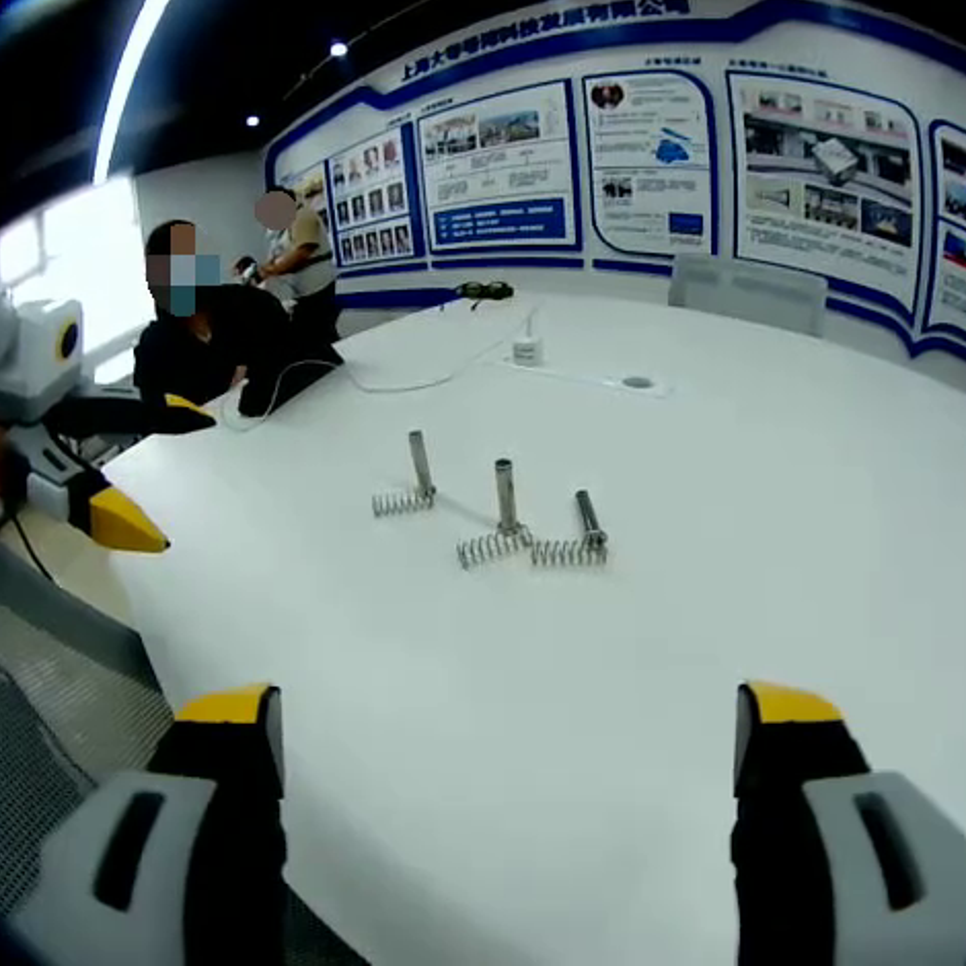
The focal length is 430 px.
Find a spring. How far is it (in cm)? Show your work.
Position in the image: (484, 549)
Opposite edges: (458, 557), (528, 534)
Size in the image = sqrt((528 - 458)**2 + (557 - 534)**2) = 74 px
True size ~ 5.4 cm
Distance = focal length * true size / size in the image = 430 * 5.4 / 74 = 31.4 cm
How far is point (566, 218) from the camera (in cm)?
209.1
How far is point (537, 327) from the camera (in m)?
0.82
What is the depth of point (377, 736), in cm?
19.0
